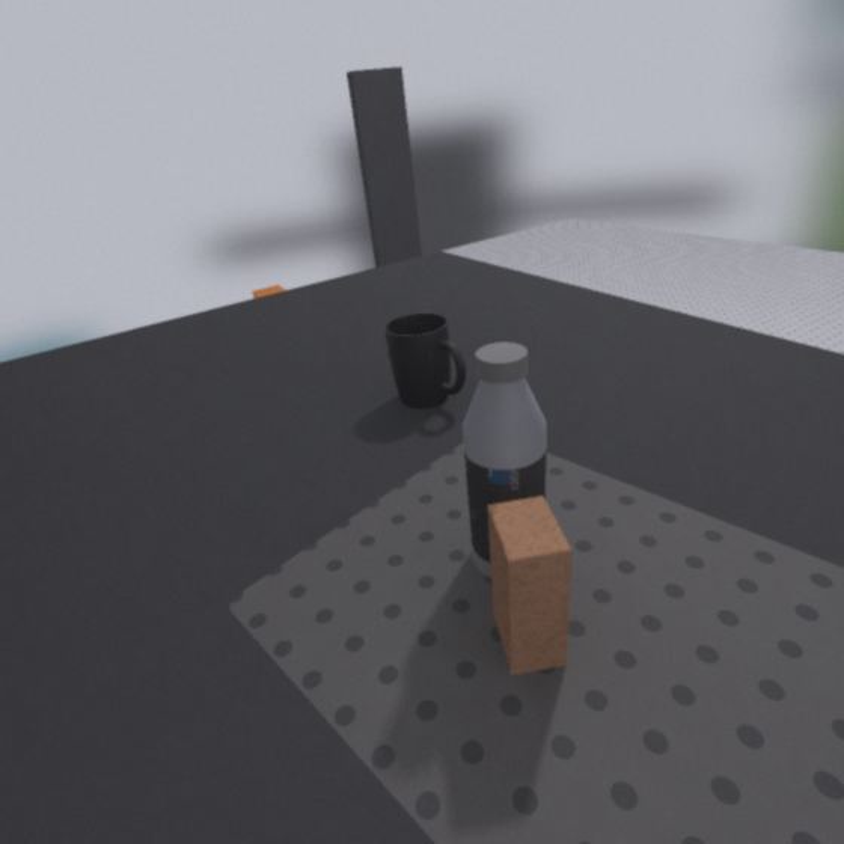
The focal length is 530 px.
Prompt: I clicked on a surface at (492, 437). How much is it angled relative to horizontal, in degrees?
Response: 68 deg

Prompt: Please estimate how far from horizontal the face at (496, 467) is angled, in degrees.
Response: 90 deg

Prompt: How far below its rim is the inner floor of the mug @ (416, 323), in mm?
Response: 85 mm

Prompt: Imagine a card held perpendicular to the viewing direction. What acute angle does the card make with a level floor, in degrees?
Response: 60 deg

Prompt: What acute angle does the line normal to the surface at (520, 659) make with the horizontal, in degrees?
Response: 0 deg

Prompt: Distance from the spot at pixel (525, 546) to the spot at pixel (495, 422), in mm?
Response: 76 mm

